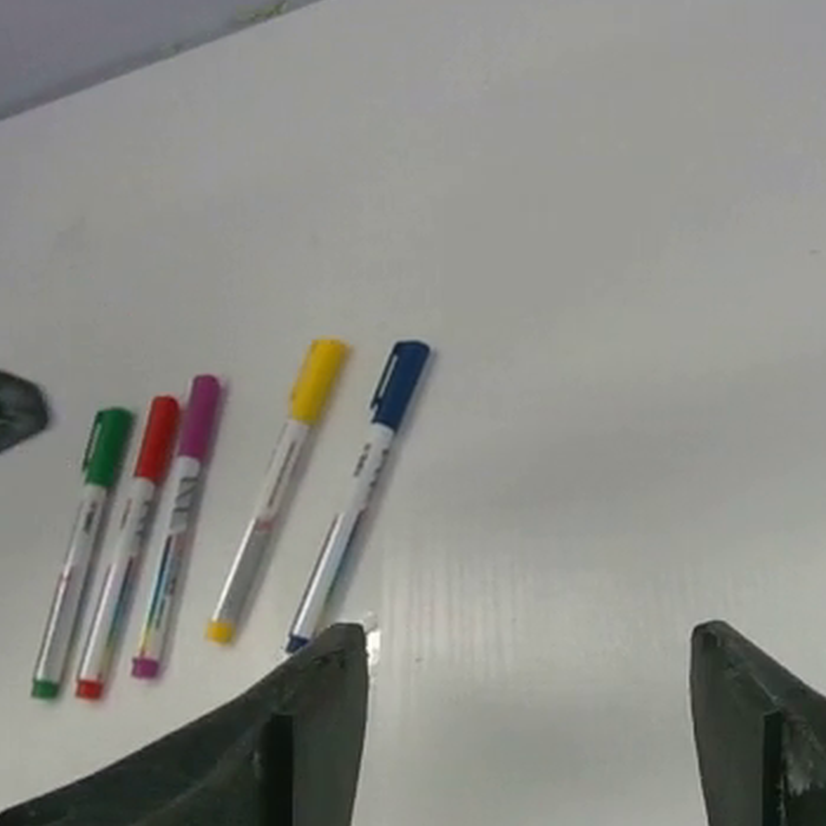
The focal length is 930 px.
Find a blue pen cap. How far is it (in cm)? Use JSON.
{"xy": [407, 362], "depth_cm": 39.1}
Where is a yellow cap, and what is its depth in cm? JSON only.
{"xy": [322, 362], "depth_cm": 40.7}
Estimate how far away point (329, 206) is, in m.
0.453
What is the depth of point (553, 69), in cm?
43.3
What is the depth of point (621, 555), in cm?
33.6
